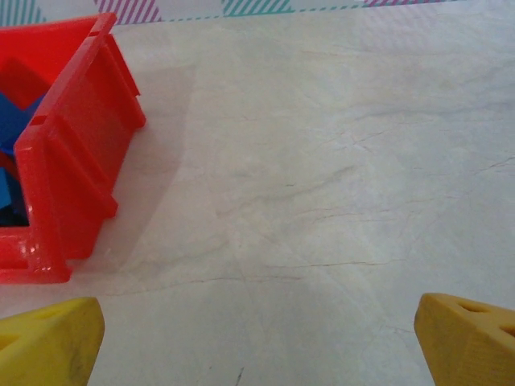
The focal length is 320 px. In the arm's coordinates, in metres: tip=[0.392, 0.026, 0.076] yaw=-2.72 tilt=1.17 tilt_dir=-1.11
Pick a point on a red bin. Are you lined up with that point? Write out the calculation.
Red bin: at (76, 172)
Where the gripper would land if it went straight down: (273, 365)
Error right in the picture ~ -0.096 m
Error up in the picture ~ 0.082 m
Picture right, in the arm's axes = (cos(yaw), sin(yaw)) = (cos(-2.72), sin(-2.72)) = (-0.912, -0.409)
Picture up, in the arm's axes = (-sin(yaw), cos(yaw)) = (0.409, -0.912)
Move = error right * picture right + error up * picture up = -0.096 * (-0.912, -0.409) + 0.082 * (0.409, -0.912) = (0.121, -0.036) m
Goal = tip + move = (0.392, 0.026) + (0.121, -0.036) = (0.513, -0.010) m
Distance to move = sqrt(0.121**2 + (-0.036)**2) = 0.126 m
Lined up (within 0.02 m)? 0.126 >= 0.02, so no
